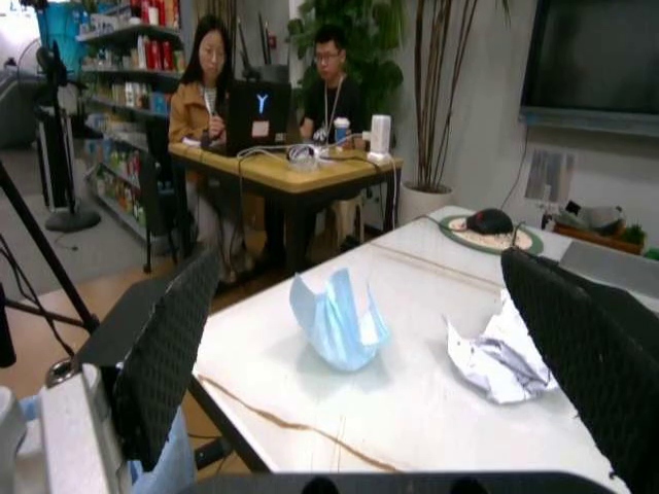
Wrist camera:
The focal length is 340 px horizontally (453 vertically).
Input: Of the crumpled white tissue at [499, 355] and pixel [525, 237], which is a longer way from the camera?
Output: Pixel [525, 237]
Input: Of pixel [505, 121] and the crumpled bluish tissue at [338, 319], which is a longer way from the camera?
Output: Pixel [505, 121]
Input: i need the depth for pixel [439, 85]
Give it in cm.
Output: ~242 cm
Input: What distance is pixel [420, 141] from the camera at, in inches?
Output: ~99 in
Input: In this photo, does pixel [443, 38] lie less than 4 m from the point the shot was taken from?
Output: Yes
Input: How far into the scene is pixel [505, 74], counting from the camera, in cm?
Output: ~231 cm
